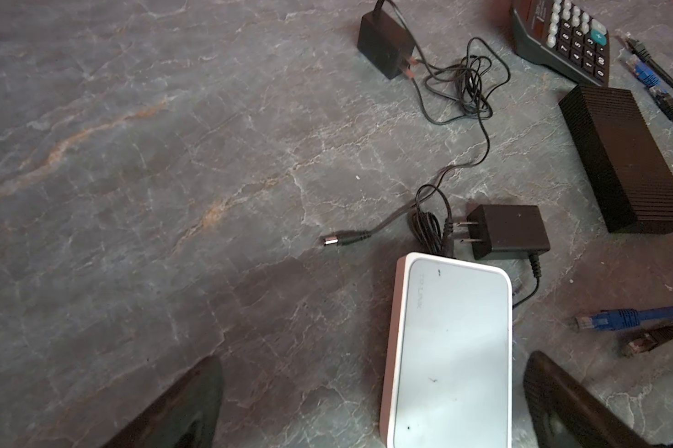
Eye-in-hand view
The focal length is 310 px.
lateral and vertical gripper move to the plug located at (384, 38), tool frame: right: 1.4 cm, up: 8.1 cm
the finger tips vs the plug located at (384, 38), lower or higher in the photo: lower
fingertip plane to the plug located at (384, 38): 24.6 cm
